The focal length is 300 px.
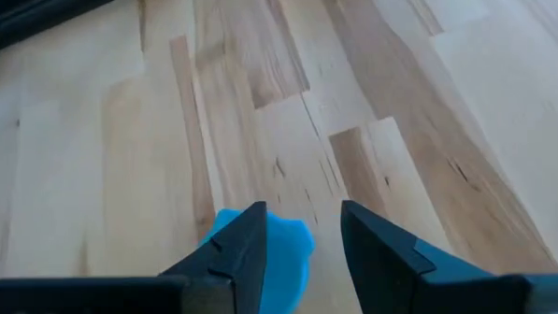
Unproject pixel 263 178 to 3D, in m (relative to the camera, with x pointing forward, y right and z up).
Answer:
(0.207, -0.011, -0.014)

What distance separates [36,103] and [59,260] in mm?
161

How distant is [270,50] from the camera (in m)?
0.243

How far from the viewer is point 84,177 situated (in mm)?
244

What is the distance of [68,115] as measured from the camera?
0.273 m

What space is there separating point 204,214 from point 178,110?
3.54 inches

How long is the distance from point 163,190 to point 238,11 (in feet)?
0.545

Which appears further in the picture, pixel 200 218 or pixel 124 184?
pixel 124 184

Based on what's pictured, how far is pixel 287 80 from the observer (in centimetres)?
22.9

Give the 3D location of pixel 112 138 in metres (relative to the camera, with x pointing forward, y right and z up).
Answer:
(0.251, -0.139, 0.015)

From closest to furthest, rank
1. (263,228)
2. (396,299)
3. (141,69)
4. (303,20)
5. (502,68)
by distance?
(396,299) < (263,228) < (502,68) < (303,20) < (141,69)

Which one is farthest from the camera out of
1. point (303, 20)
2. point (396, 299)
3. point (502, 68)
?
point (303, 20)

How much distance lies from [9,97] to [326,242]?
0.342 m

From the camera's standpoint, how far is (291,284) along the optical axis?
149 mm

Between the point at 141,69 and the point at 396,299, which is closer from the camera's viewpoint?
the point at 396,299

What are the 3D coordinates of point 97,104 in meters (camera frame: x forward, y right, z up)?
(0.269, -0.163, 0.047)

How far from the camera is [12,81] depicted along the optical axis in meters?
0.310

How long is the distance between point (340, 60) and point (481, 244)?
149mm

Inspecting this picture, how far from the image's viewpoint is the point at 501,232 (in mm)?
162

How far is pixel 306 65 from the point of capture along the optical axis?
23.0cm

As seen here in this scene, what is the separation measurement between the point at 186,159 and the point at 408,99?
163 mm

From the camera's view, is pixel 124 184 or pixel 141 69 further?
pixel 141 69

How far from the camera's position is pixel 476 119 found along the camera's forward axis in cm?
18.6
